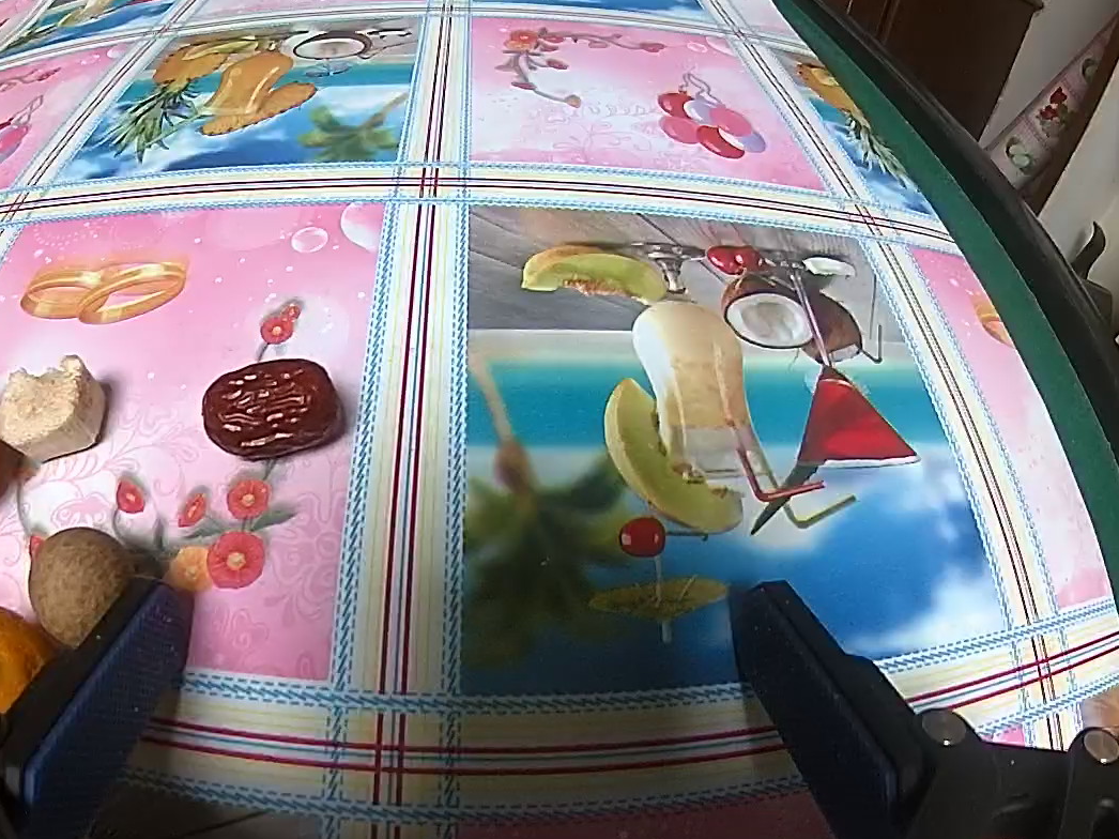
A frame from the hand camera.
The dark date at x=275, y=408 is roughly 1.9 centimetres across.
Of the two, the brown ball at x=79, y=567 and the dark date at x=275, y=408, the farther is the dark date.
